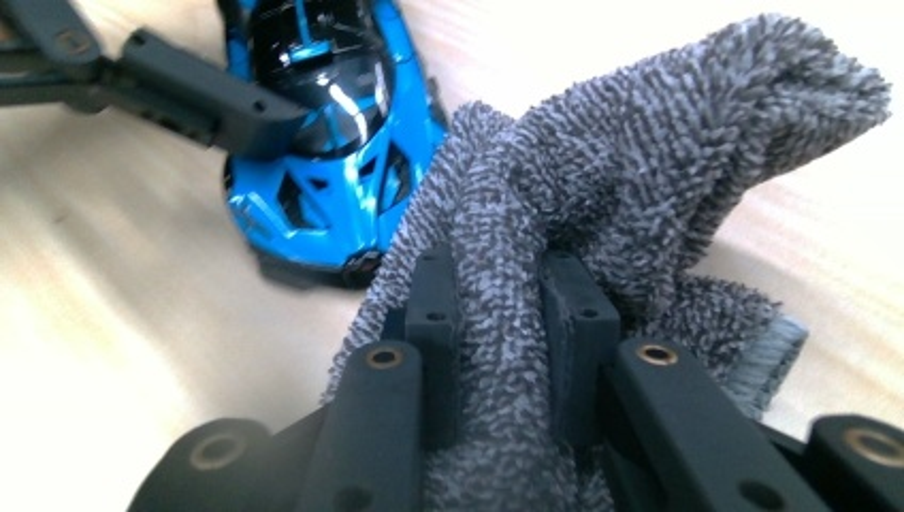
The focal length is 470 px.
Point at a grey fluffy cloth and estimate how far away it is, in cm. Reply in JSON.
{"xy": [610, 178], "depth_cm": 7.8}
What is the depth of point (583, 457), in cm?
7.0
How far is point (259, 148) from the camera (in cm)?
12.8
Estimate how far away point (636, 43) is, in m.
0.17
